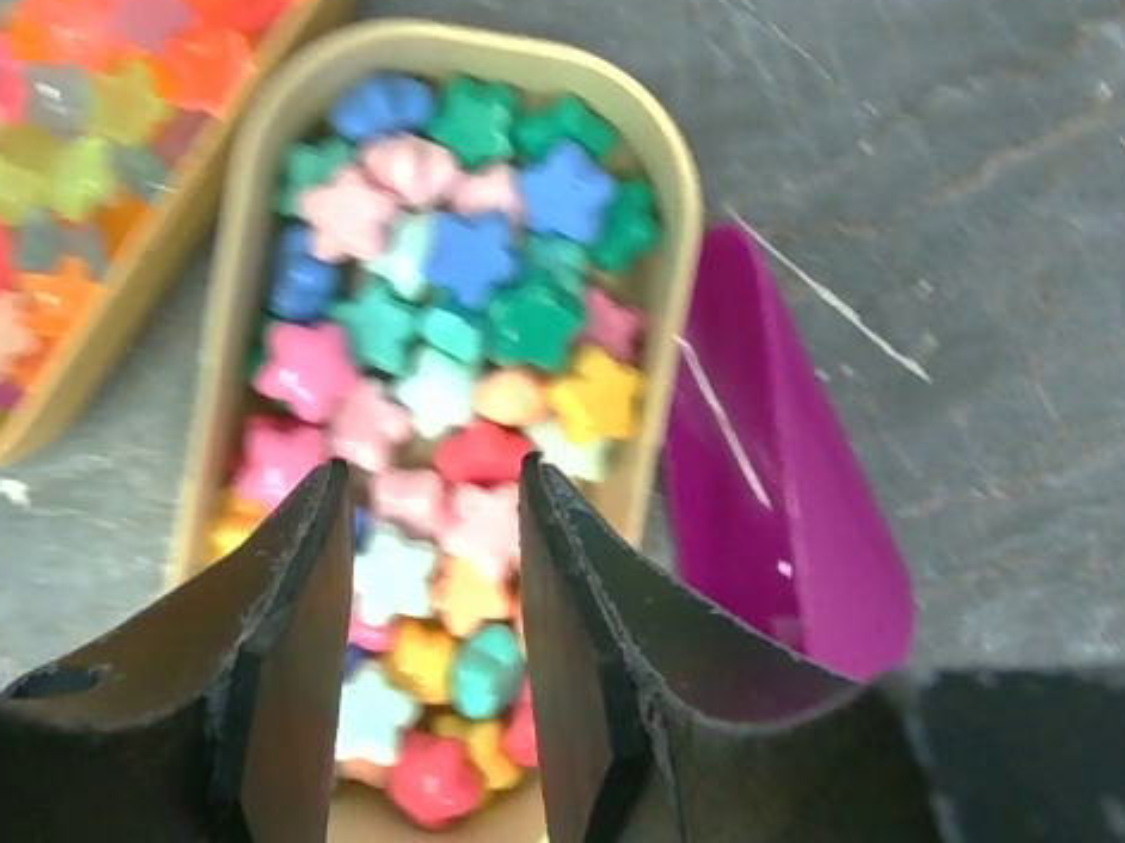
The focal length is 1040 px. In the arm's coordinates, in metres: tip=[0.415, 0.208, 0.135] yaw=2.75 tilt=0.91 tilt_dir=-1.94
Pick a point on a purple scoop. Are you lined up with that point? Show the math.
Purple scoop: pixel (777, 526)
Going straight down, the gripper lands at: (449, 448)
Gap right in the picture ≈ 0.078 m
Gap up in the picture ≈ -0.018 m
Picture right, in the arm's axes = (cos(yaw), sin(yaw)) = (cos(2.75), sin(2.75)) = (-0.924, 0.382)
Picture up, in the arm's axes = (-sin(yaw), cos(yaw)) = (-0.382, -0.924)
Move = gap right · picture right + gap up · picture up = 0.078 · (-0.924, 0.382) + (-0.018) · (-0.382, -0.924) = (-0.065, 0.046) m
Goal = tip + move = (0.415, 0.208) + (-0.065, 0.046) = (0.350, 0.254) m
Distance to move = √((-0.065)² + 0.046²) = 0.080 m
Lined up (within 0.02 m)? 0.080 ≥ 0.02, so no
